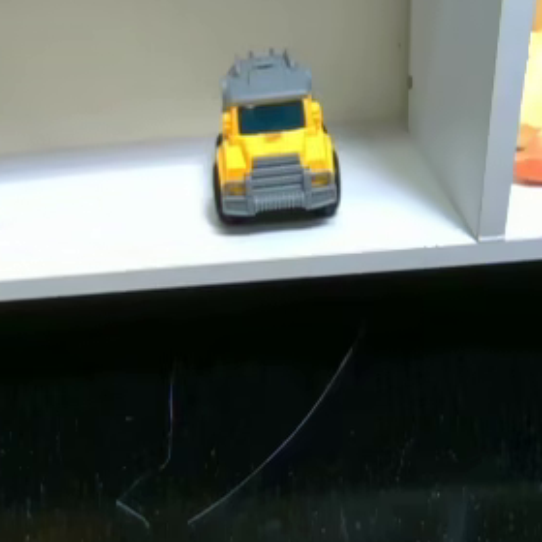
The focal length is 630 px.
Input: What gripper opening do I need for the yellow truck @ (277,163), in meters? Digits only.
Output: 0.053
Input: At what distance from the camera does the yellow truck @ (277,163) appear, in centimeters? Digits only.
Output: 29.7
